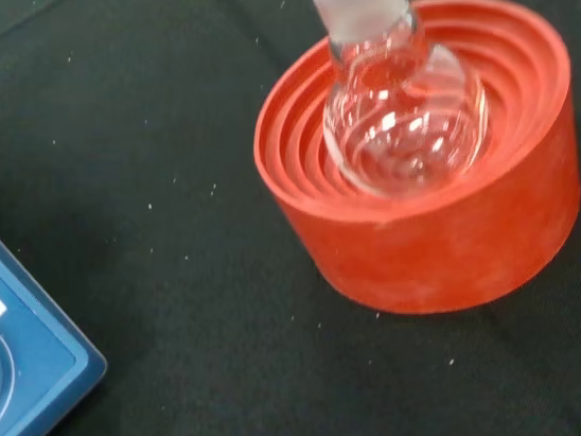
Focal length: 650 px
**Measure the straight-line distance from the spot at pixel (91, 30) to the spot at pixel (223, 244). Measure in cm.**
21.7 cm

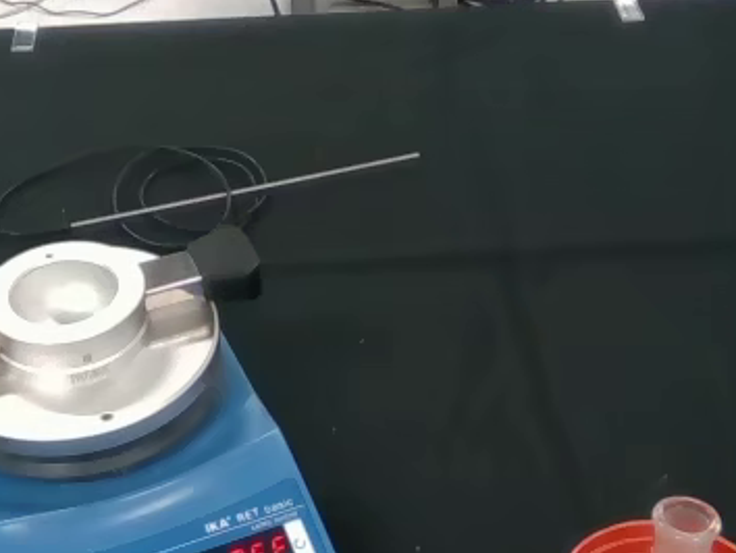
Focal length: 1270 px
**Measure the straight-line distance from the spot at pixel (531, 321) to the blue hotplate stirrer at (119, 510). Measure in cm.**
29.7 cm

